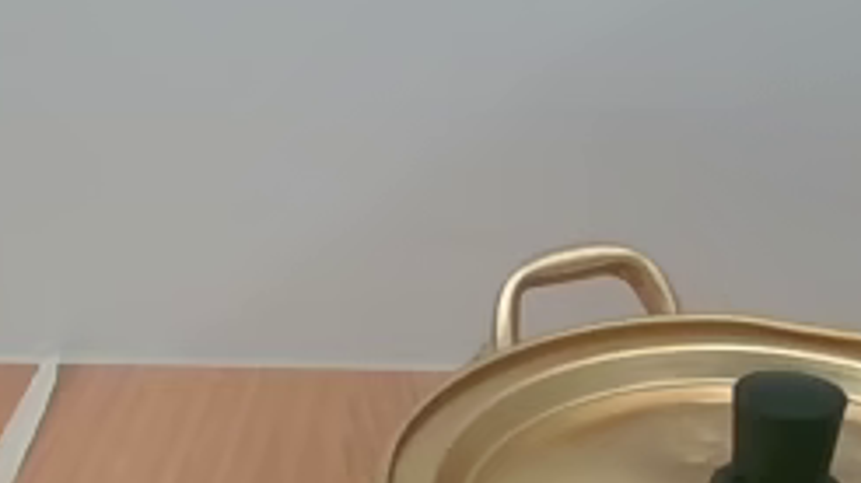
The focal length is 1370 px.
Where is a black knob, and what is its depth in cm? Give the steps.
Position in the image: (785, 453)
Endpoints: (730, 449), (835, 453)
Apparent size = sqrt((835 - 730)**2 + (453 - 449)**2) = 105 px
Real size ~ 2.1 cm
Depth = focal length * real size / apparent size = 1370 * 2.1 / 105 = 27.4 cm
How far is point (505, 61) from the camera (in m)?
0.44
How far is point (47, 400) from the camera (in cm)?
46.8
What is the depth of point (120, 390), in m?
0.48
